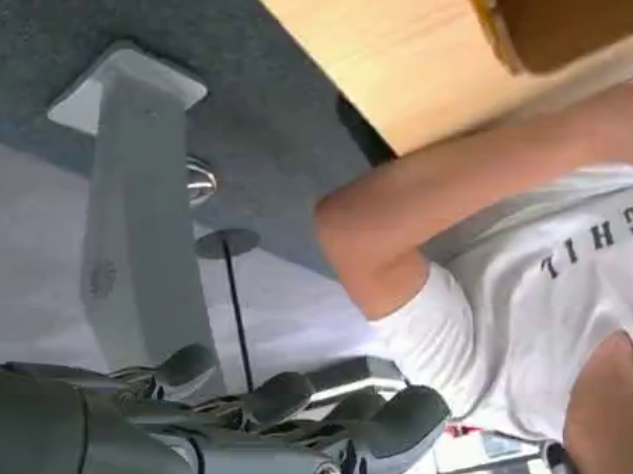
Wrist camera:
Question: Please tell me the depth of the surface at [331, 389] as seen from the camera. In meters, please.
Answer: The surface at [331, 389] has a depth from the camera of 5.10 m.

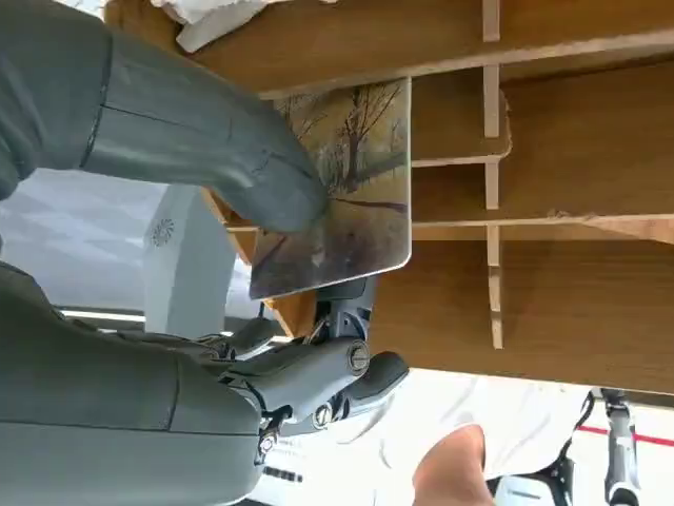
Question: Please tell me the depth of the surface at [651, 176] as seen from the camera. In meters, please.
Answer: The surface at [651, 176] has a depth from the camera of 0.15 m.

